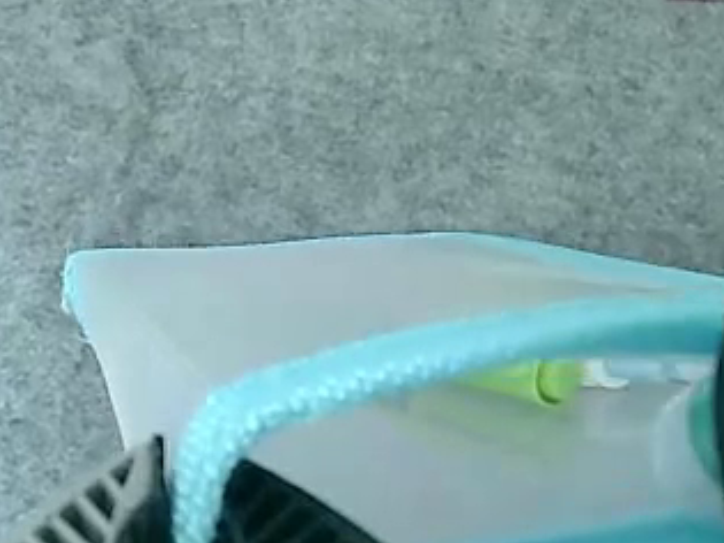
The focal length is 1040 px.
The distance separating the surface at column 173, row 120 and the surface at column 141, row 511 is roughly 22.5 centimetres.
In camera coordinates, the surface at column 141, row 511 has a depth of 11.5 centimetres.
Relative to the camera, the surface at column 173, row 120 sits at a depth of 32.4 centimetres.
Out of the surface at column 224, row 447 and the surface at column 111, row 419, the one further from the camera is the surface at column 111, row 419.
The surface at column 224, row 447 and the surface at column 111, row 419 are 18.1 centimetres apart.
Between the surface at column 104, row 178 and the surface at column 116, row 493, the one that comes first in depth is the surface at column 116, row 493.
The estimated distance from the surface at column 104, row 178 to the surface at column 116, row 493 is 21.2 centimetres.
